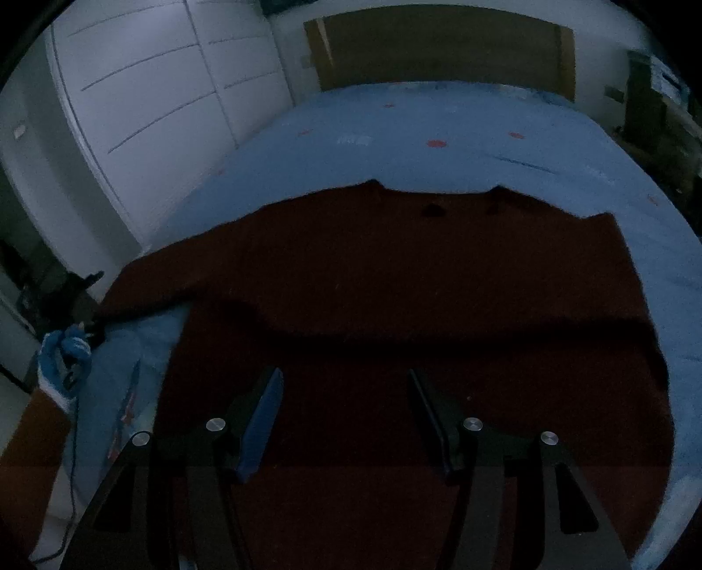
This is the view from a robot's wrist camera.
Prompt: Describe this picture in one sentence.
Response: In a dim bedroom, a dark reddish-brown sweater is spread out on a bed with blue bedding, with two black gripper jaws in the foreground and a gloved hand at the left edge.

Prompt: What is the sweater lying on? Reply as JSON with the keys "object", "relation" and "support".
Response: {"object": "sweater", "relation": "on", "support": "bed"}

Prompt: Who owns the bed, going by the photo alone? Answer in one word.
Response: Unknown

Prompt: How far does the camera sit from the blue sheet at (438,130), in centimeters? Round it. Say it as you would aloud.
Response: Fifty-two centimetres

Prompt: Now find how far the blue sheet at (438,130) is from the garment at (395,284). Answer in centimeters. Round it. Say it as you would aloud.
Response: Fifty-one centimetres

